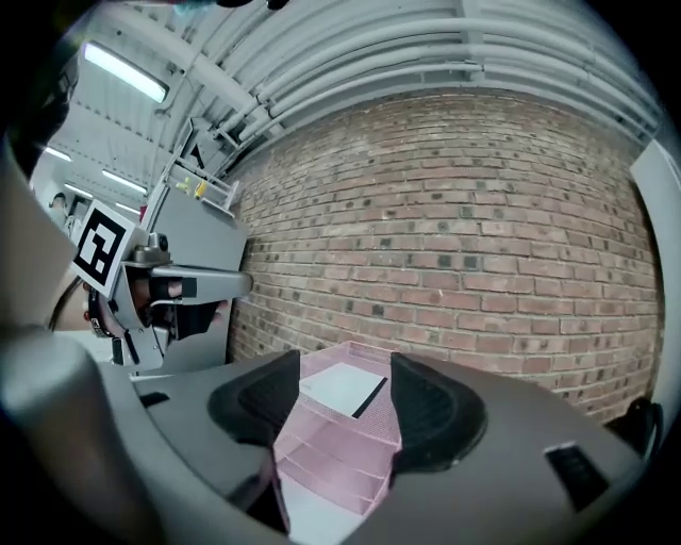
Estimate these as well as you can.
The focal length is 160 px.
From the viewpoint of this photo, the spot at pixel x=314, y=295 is 0.639 metres away.
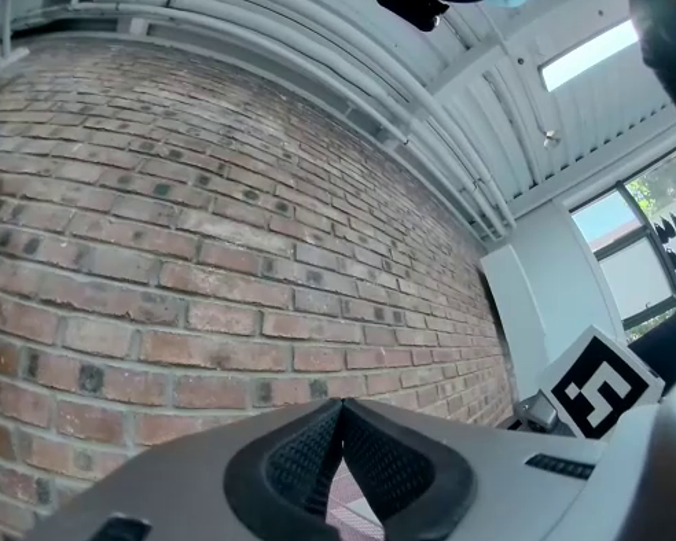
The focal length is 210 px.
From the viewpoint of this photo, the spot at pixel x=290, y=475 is 0.055 metres away.
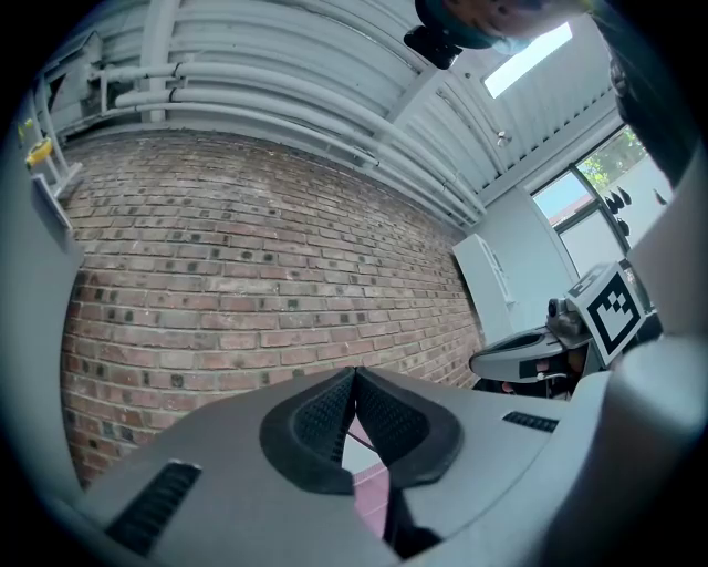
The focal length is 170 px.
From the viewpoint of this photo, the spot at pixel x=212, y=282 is 0.442 metres away.
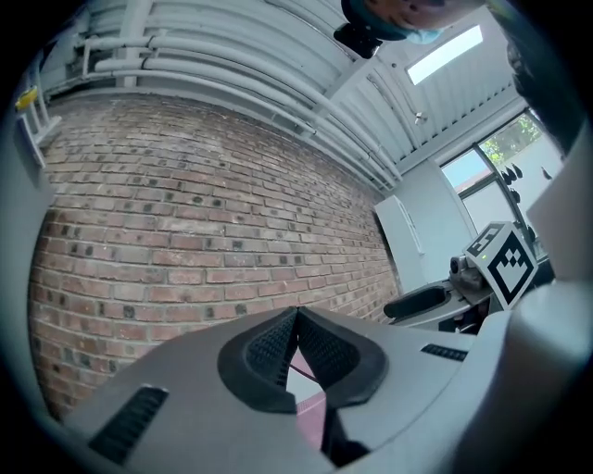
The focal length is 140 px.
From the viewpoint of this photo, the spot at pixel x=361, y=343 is 0.056 metres away.
